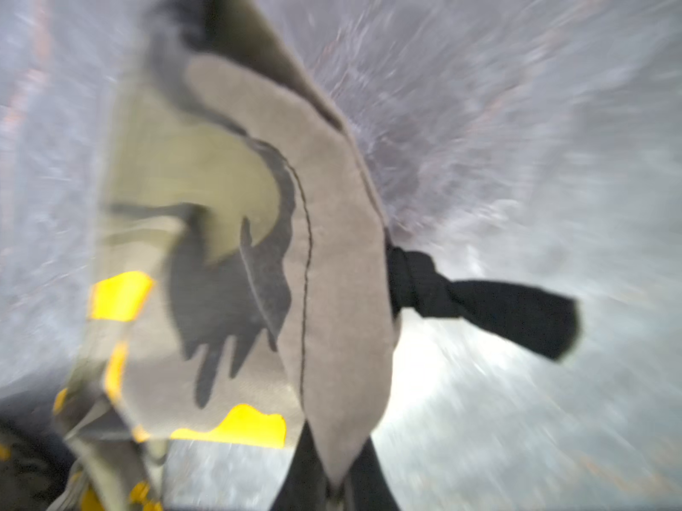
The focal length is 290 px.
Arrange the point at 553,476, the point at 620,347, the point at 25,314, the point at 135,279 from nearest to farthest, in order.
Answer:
the point at 620,347
the point at 553,476
the point at 135,279
the point at 25,314

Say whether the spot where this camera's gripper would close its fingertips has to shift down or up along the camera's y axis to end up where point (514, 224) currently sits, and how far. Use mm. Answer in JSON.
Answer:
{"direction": "up", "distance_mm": 59}

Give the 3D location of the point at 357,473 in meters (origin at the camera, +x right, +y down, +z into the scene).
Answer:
(0.003, 0.044, 0.063)

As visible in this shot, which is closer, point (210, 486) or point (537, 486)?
point (537, 486)

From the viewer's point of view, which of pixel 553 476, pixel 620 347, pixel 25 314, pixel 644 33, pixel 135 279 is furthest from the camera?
pixel 25 314

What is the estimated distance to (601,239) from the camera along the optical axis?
0.354 ft

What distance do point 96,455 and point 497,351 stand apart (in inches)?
10.25

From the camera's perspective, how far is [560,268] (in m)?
0.114

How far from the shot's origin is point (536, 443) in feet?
0.455

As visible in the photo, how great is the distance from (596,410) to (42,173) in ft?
1.030

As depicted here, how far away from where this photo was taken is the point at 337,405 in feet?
0.234

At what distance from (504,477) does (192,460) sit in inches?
8.09

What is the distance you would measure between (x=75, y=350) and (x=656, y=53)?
346 millimetres

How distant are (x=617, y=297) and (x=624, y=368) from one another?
0.096 ft

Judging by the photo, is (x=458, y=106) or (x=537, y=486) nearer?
(x=458, y=106)

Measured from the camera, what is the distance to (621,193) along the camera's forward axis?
4.02 inches

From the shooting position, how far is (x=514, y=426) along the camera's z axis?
0.139 metres

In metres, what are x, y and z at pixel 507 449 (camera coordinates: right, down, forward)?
(0.080, 0.087, 0.143)

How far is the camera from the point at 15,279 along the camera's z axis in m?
0.206

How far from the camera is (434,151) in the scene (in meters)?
0.112

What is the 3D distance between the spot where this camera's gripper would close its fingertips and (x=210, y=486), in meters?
0.193

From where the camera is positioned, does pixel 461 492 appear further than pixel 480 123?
Yes

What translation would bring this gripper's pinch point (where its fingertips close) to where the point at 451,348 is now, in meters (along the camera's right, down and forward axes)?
(0.055, -0.008, 0.039)

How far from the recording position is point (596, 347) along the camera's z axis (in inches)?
4.70

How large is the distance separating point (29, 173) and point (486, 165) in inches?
10.17

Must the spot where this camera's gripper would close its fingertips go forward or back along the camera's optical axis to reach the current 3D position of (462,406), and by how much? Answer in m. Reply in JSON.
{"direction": "forward", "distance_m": 0.047}

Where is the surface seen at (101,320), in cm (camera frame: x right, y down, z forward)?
(-16.3, 4.1, 19.0)
